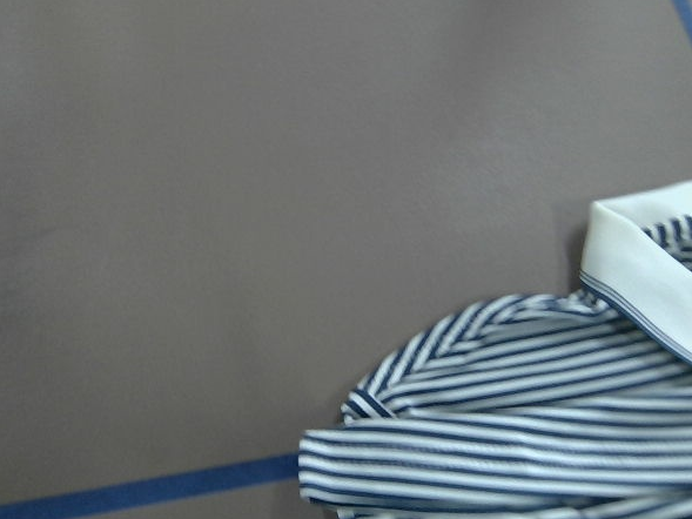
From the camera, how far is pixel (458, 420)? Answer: Around 22.8 cm.
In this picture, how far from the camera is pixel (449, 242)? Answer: Around 26.3 cm.
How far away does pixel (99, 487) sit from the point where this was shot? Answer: Around 21.7 cm.
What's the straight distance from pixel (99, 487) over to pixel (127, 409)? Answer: Around 3.2 cm.
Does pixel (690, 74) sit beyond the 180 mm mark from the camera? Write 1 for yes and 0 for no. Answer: 1
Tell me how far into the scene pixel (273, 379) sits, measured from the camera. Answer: Around 23.6 cm.
